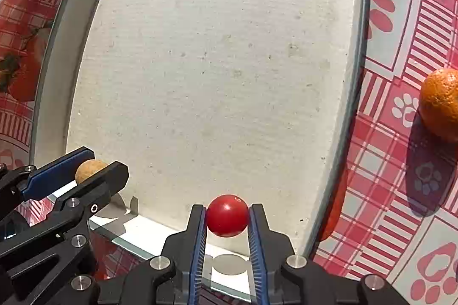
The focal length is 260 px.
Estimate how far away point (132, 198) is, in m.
0.17
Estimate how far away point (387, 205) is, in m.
0.12
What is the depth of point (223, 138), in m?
0.15
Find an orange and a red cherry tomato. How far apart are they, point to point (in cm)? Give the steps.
Orange: pixel (441, 92), depth: about 8.8 cm
Red cherry tomato: pixel (227, 216), depth: about 11.0 cm
Difference across the image: about 11.4 cm
Depth difference = 11.0 - 8.8 = 2.2 cm
Total distance = sqrt(difference across the image^2 + depth difference^2) = sqrt(11.4^2 + 2.2^2) = 11.6 cm
